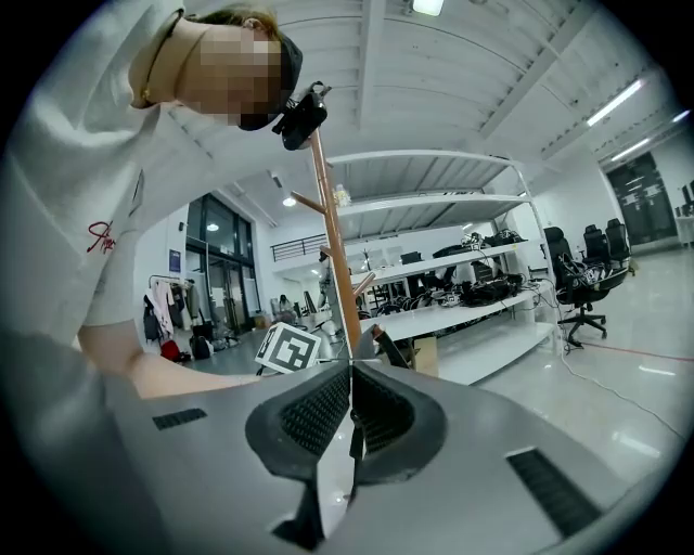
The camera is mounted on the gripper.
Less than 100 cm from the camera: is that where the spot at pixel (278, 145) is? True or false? false
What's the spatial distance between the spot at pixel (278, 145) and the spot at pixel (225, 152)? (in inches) Roughly 27.6 in in a straight line.
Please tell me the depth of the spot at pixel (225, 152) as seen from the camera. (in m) 1.403 m, roughly.
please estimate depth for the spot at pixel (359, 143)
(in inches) I'd say 67.5 in.
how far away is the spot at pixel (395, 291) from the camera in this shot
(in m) Depth: 3.910 m.
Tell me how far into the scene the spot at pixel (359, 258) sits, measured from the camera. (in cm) Looks like 573.5 cm.
